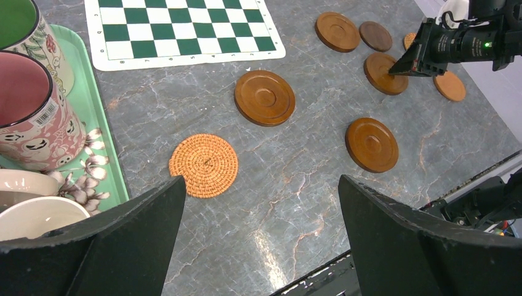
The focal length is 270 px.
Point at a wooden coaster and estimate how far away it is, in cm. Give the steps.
Pixel: (204, 160)
Endpoints: (181, 142), (227, 187)
Apparent span = √((227 − 181)² + (187 − 142)²) = 64 px
Actual span ≈ 9.6 cm
Distance = focal length × actual span / apparent span = 270 × 9.6 / 64 = 40.5 cm
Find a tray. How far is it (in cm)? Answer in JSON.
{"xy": [89, 176], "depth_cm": 34.1}
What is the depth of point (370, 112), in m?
0.54
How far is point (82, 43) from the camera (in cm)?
39.1
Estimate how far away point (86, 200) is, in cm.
32.9
